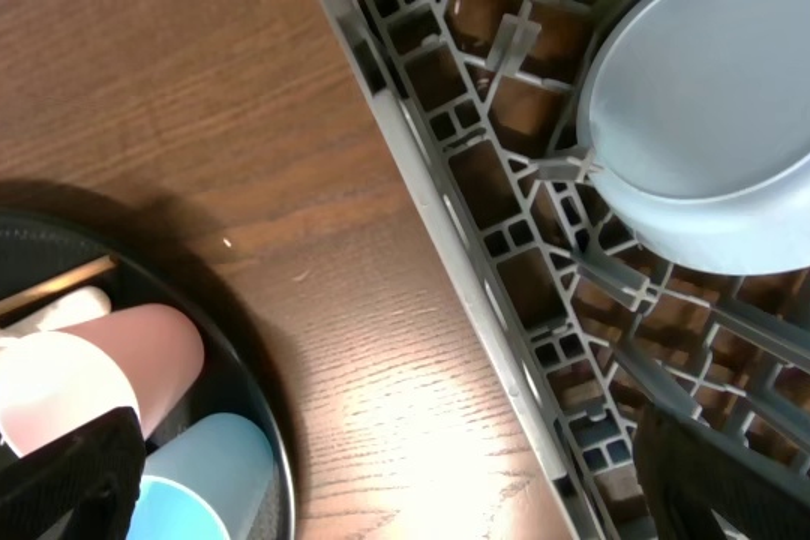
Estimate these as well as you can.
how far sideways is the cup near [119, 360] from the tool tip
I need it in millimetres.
122 left
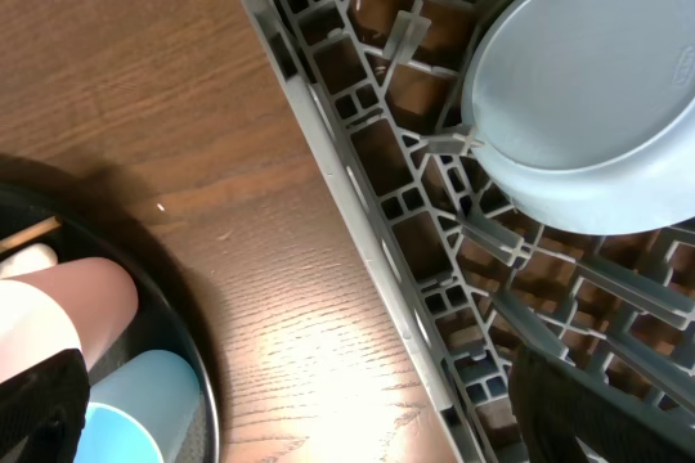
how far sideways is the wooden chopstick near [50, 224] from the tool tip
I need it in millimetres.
173 left
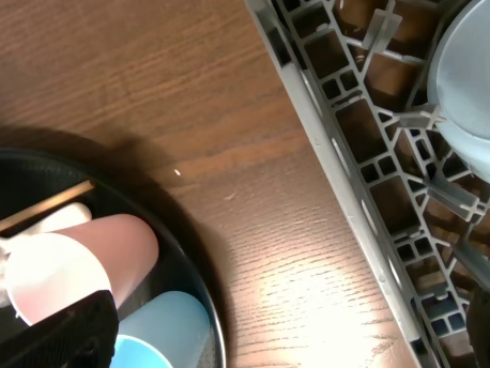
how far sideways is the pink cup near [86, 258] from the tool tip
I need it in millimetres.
135 left
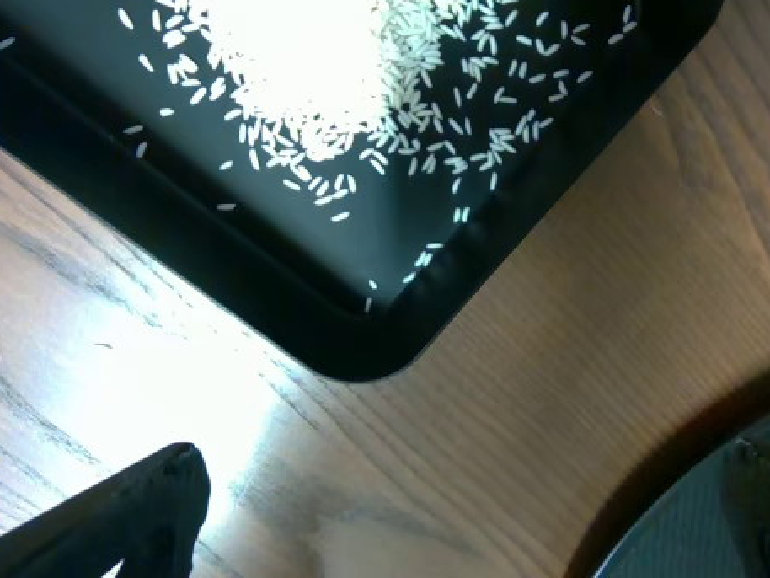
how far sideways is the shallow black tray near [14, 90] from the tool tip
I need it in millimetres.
143 left
